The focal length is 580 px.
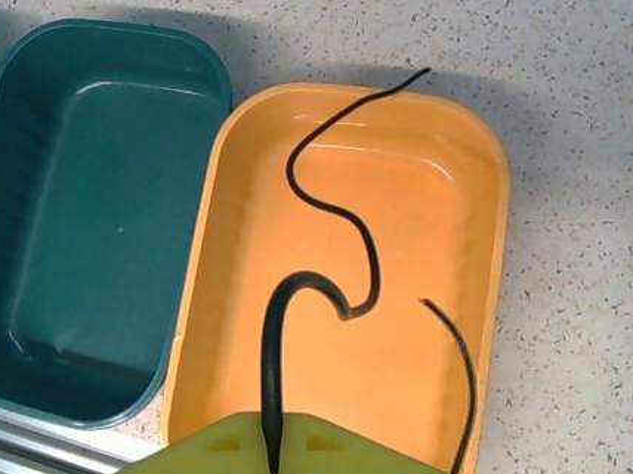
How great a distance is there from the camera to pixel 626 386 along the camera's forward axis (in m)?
0.347

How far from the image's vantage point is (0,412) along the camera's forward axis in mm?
388

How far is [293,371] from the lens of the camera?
362 mm

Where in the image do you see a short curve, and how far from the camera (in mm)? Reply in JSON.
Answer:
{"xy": [471, 380], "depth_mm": 322}

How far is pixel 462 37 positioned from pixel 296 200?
0.155m

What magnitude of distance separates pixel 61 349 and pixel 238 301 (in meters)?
0.132

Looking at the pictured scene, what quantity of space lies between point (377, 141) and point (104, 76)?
0.204 metres

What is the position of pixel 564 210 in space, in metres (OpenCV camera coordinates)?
(0.151, -0.016, 0.367)

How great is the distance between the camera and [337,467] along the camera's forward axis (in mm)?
73

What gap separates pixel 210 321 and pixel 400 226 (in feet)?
0.434

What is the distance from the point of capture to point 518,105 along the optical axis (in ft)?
1.250

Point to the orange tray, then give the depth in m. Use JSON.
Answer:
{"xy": [237, 313], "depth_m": 0.373}

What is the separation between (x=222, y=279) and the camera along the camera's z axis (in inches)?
14.23

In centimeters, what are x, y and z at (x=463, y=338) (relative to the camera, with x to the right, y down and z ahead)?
(8.2, 5.7, 33.4)

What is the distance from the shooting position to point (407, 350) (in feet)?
1.175

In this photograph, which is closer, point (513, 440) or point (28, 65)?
point (513, 440)

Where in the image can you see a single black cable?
(336, 211)

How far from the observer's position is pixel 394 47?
15.64 inches

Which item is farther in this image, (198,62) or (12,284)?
(12,284)
